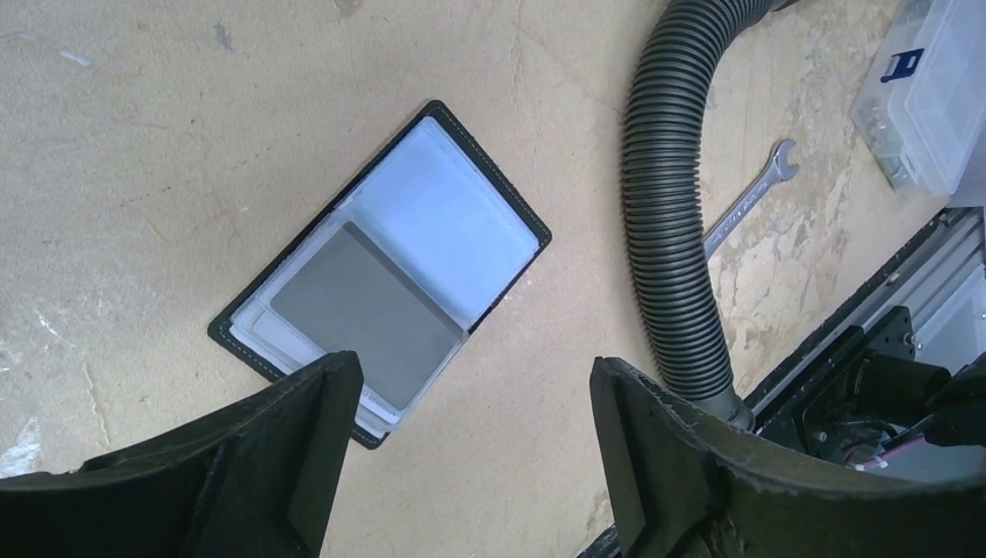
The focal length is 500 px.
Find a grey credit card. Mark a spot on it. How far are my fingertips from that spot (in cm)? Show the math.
Where the fingertips would meet: at (474, 364), depth ≈ 14.8 cm
Grey credit card: at (361, 308), depth ≈ 24.4 cm
Ahead = object depth - fingertip depth = 24.4 - 14.8 = 9.6 cm
Right of the fingertips ≈ -6.0 cm
Down from the fingertips ≈ -1.1 cm
Total distance = √(ahead² + right² + down²) = √(9.6² + (-6.0)² + (-1.1)²) = 11.4 cm
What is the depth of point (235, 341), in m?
0.23
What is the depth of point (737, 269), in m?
0.40
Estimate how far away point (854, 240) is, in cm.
48.1
